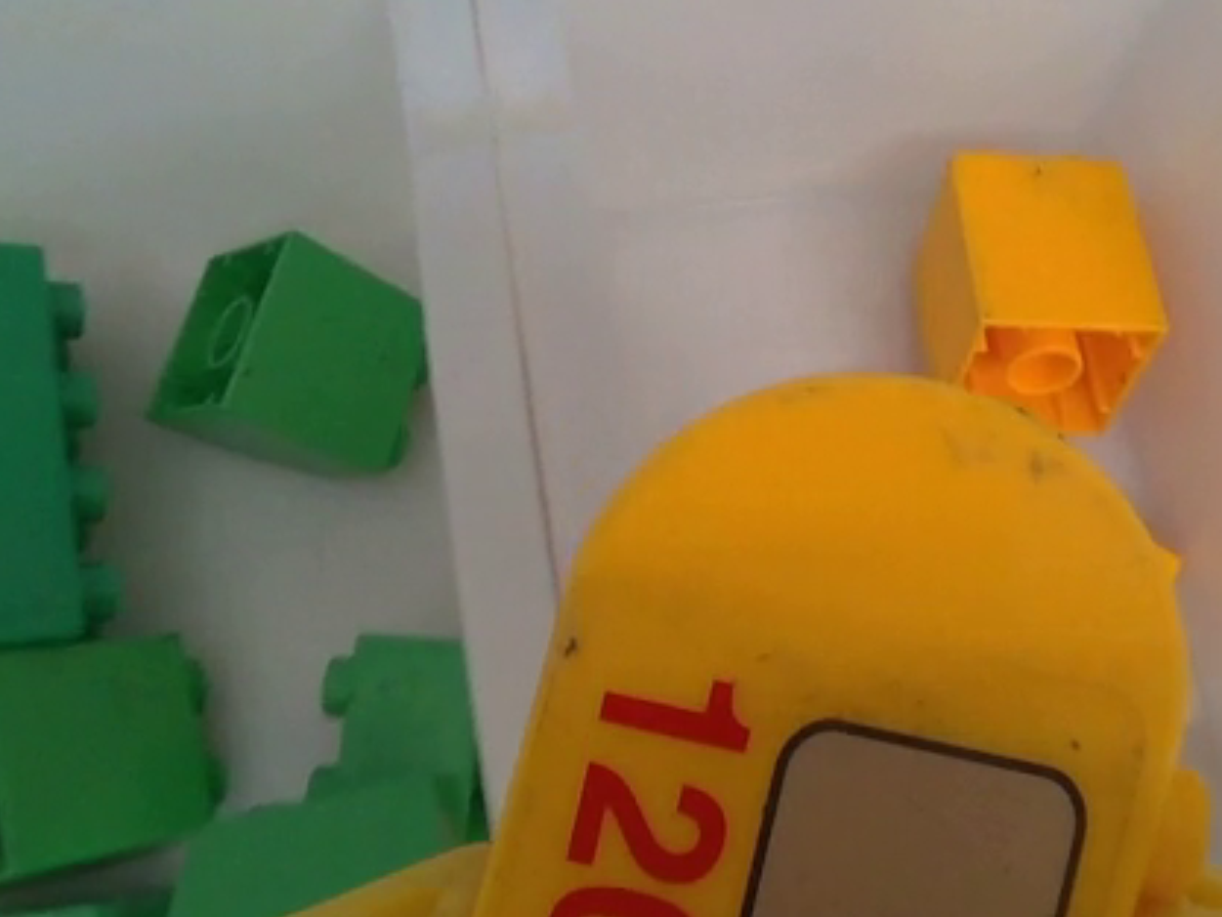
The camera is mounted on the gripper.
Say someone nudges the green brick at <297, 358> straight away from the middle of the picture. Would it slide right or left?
left
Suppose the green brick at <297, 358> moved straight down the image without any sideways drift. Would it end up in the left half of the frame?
yes
